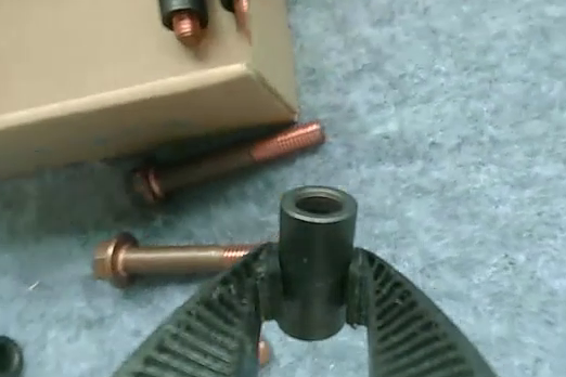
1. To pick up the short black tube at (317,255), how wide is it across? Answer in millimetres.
I'd put it at 17 mm.
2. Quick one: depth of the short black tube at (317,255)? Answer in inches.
It's about 4.4 in away.
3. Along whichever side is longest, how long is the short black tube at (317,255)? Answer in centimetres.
It comes to about 3.8 cm.
